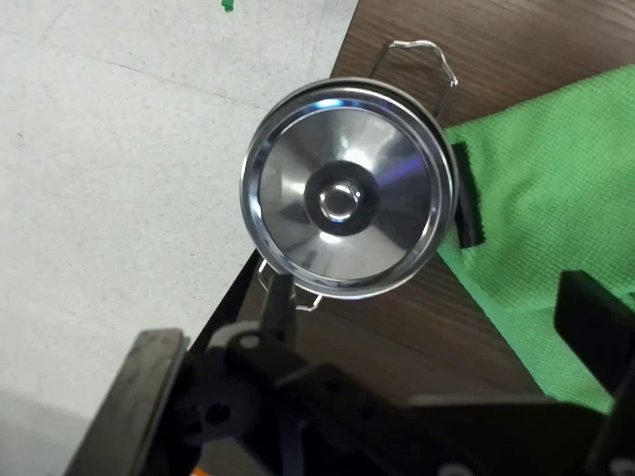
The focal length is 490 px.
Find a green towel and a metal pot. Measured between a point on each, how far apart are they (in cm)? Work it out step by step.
Green towel: at (608, 202), depth: about 21.5 cm
Metal pot: at (350, 176), depth: about 21.8 cm
Difference across the image: about 11.5 cm
Depth difference = 21.8 - 21.5 = 0.3 cm
Straight-line distance = sqrt(difference across the image^2 + depth difference^2) = sqrt(11.5^2 + 0.3^2) = 11.5 cm
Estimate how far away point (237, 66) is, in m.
1.005
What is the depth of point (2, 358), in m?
1.342
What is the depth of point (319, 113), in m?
0.214
